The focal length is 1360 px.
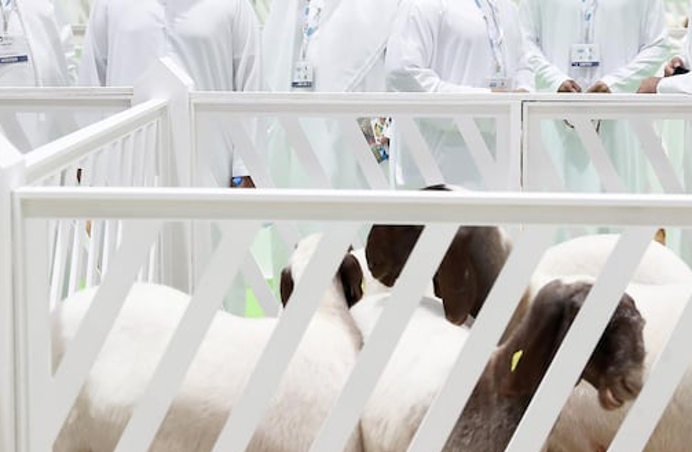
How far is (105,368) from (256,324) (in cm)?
25

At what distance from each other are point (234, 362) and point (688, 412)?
715mm

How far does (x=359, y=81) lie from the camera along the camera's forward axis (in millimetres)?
4548

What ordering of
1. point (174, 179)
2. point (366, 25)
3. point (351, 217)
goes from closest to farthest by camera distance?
point (351, 217) → point (174, 179) → point (366, 25)

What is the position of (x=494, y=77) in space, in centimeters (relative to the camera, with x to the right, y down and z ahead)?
(48, -48, 437)

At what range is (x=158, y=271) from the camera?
10.9 feet

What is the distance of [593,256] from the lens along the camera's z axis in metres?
2.55

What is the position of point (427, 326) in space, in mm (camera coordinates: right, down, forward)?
(131, 162, 2200)

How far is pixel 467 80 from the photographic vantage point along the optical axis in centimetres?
440

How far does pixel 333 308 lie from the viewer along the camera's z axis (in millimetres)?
2253

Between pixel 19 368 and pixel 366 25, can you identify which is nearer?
pixel 19 368

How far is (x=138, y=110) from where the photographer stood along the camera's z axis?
289cm

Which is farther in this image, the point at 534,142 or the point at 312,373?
the point at 534,142

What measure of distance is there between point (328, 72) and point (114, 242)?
1.53 meters

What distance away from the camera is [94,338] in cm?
181

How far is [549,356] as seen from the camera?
6.36 ft

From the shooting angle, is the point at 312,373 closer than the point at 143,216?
No

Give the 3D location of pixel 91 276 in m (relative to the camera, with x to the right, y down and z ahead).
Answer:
(-0.53, 0.11, 2.85)

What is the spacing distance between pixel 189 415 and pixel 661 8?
124 inches

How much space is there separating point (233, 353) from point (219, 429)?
4.7 inches

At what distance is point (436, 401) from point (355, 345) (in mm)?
443

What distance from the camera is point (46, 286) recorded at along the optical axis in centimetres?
182

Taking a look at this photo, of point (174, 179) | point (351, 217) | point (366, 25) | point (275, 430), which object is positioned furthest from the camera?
point (366, 25)
